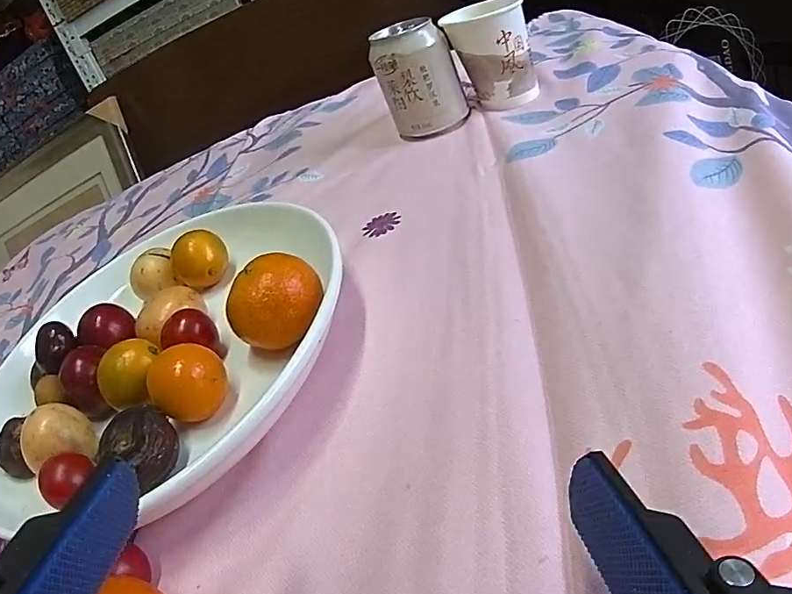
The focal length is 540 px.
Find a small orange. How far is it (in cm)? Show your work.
Pixel: (276, 292)
Opposite edges: (253, 346), (292, 255)
Size in pixels = √((292 - 253)² + (346 - 255)²) = 99 px
True size ≈ 4.5 cm
Depth = focal length · true size / size in pixels = 540 · 4.5 / 99 = 24.5 cm
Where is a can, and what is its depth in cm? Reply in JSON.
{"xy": [408, 54], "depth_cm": 38.0}
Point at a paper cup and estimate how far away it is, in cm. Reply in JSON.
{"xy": [486, 35], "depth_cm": 36.9}
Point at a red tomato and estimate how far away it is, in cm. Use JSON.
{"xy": [62, 475], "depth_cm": 20.8}
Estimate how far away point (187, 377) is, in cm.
22.7
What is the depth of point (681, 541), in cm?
7.3
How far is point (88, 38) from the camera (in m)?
1.112
